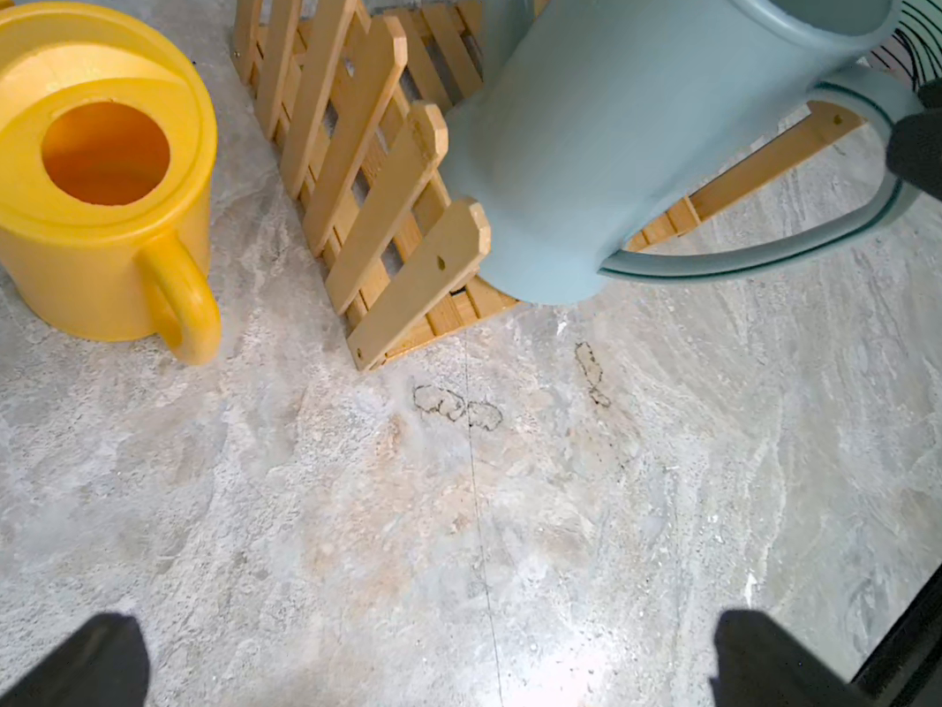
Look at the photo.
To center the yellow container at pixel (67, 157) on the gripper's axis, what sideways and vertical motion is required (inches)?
5.3 inches left, 1.3 inches up
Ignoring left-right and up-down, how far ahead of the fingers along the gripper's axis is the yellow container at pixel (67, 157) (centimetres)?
16.2 centimetres
